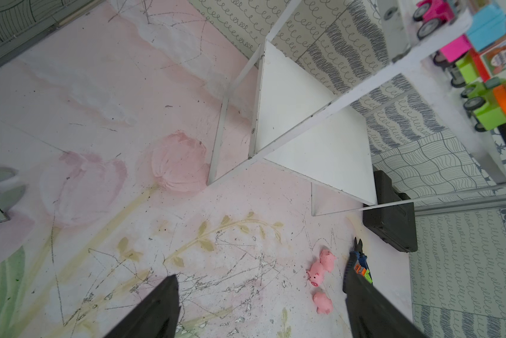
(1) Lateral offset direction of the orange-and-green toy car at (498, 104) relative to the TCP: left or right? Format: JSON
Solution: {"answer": "right"}
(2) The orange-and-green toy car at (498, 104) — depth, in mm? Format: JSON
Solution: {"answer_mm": 168}
